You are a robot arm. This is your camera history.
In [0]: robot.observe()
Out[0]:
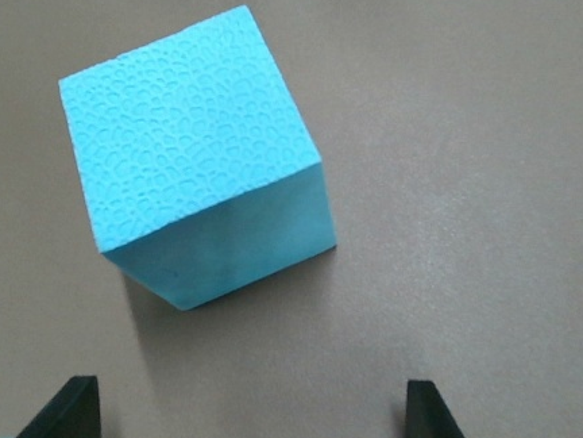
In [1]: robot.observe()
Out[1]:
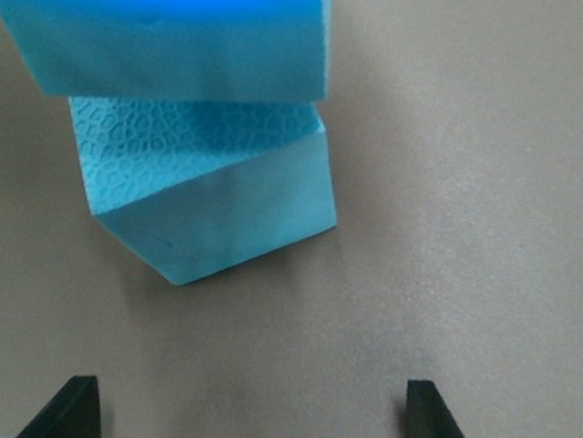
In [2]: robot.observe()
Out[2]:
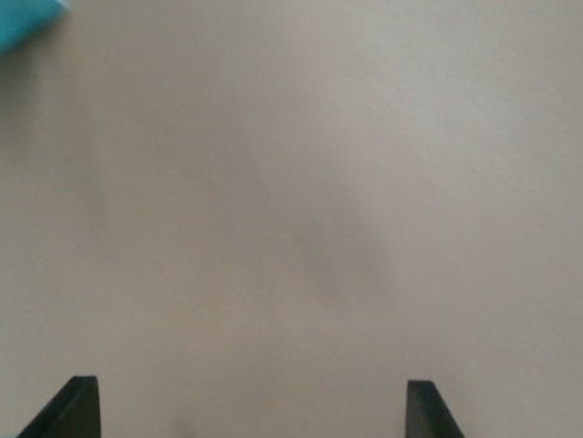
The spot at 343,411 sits 21.4 cm from the camera.
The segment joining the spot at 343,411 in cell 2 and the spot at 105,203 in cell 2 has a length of 14.5 cm.
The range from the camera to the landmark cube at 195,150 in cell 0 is 13.8 cm.
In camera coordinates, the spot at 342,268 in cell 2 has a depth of 22.0 cm.
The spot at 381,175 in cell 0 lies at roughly 19.7 cm from the camera.
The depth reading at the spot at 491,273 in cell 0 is 17.8 cm.
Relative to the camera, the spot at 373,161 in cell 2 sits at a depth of 22.3 cm.
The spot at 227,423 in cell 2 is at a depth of 22.3 cm.
